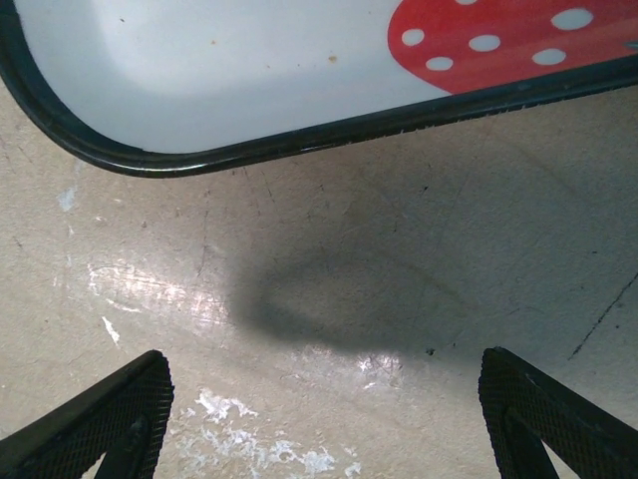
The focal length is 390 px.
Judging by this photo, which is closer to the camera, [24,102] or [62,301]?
[24,102]

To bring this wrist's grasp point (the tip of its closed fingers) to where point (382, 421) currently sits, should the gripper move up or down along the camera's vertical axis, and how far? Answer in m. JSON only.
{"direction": "down", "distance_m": 0.027}

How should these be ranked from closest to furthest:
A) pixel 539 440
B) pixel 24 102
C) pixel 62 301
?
pixel 539 440 → pixel 24 102 → pixel 62 301

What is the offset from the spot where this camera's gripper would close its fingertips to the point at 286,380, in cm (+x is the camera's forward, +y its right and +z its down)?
(3.0, -1.2, 1.4)

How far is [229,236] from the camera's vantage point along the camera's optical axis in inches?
4.68

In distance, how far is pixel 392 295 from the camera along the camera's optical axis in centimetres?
11.8

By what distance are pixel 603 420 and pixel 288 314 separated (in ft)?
0.266

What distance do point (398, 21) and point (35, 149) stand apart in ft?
0.375

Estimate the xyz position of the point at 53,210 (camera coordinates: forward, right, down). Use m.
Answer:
(0.122, -0.084, -0.009)

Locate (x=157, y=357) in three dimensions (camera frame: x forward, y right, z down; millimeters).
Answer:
(91, -38, 28)

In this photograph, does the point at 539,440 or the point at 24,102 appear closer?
the point at 539,440

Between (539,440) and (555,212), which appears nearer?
(539,440)

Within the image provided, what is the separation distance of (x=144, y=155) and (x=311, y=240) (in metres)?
0.052

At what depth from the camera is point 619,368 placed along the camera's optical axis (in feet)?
0.381

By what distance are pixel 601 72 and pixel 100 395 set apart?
0.420 feet

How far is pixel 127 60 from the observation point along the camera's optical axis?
112 millimetres

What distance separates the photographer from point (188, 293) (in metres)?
0.123

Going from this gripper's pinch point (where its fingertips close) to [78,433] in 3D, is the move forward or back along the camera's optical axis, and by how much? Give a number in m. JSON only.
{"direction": "back", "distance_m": 0.033}

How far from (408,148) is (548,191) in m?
0.041

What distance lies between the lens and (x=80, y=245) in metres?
0.123

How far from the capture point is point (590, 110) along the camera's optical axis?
0.105 metres

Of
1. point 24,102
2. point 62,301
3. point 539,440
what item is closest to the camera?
point 539,440

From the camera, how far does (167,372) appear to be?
9.3 centimetres

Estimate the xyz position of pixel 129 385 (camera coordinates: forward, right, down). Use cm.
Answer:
(7.8, -3.8, 3.0)

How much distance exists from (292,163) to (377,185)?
0.083ft

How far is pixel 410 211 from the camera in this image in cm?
11.3

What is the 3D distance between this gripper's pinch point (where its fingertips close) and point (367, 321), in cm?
2.9
